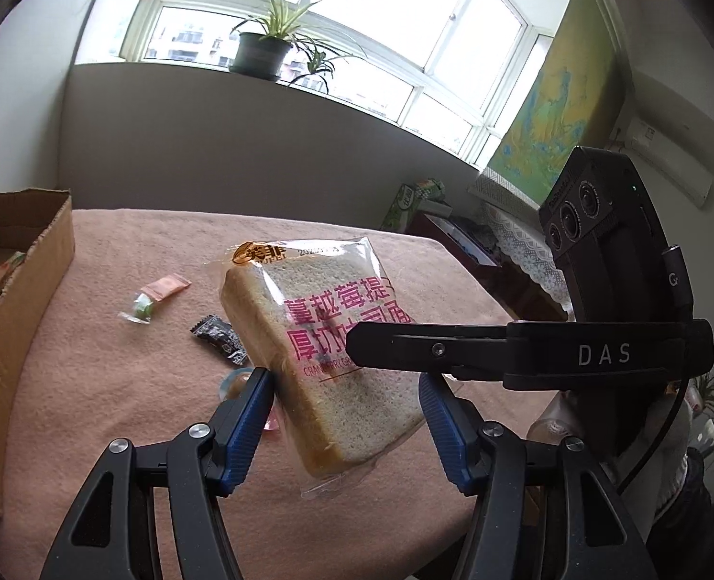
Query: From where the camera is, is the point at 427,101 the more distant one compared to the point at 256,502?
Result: Yes.
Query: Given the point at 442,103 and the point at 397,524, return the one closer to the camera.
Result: point at 397,524
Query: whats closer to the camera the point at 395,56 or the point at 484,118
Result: point at 395,56
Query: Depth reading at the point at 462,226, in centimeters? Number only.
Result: 114
